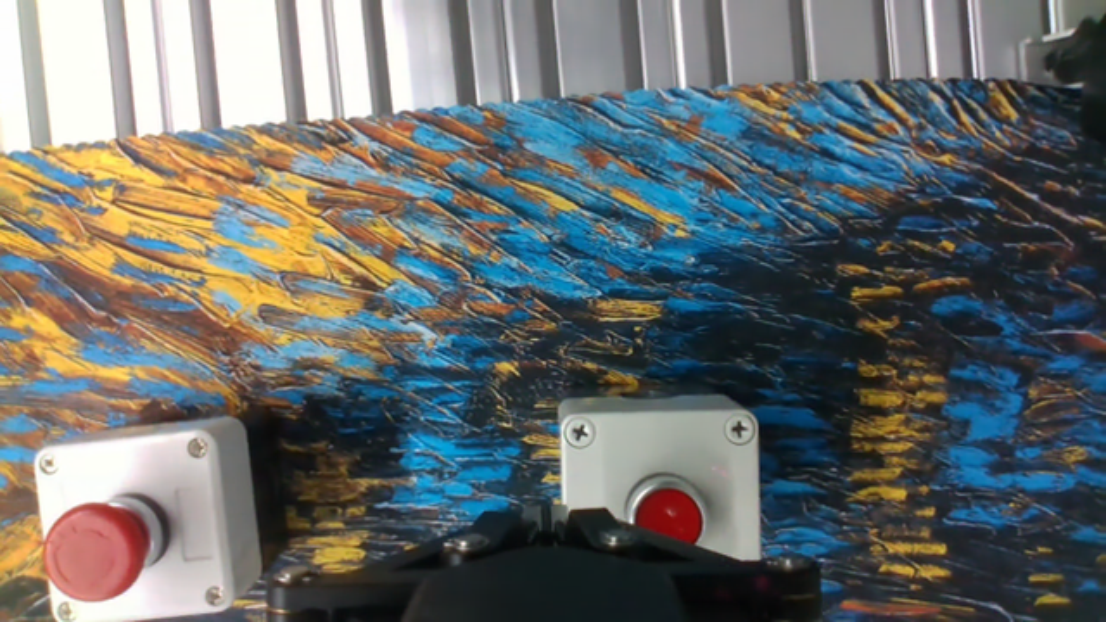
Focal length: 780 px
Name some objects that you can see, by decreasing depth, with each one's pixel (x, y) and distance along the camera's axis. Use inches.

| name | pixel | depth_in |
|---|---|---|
| white box with red button | [158, 520] | 11.7 |
| white box with red button | [681, 467] | 11.5 |

